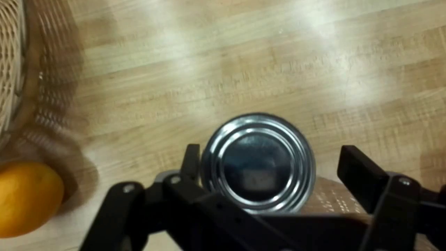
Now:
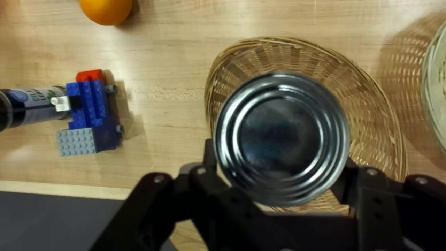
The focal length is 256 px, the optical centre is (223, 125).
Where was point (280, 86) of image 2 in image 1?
moved
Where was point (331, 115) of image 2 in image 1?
moved
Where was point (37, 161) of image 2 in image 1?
out of view
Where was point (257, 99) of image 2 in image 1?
moved
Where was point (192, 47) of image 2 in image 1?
hidden
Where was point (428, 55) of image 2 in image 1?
out of view
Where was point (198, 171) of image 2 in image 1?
on the gripper
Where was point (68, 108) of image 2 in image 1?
out of view
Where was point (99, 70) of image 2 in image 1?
out of view
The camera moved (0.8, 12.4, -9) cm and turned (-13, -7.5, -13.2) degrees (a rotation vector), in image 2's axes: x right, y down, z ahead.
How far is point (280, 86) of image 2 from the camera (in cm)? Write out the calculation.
Same point in image 1: it moved, so can't triangulate
Estimated depth ≈ 12.2 cm
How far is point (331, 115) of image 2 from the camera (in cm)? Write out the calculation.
Same point in image 1: it moved, so can't triangulate
Estimated depth ≈ 12.0 cm
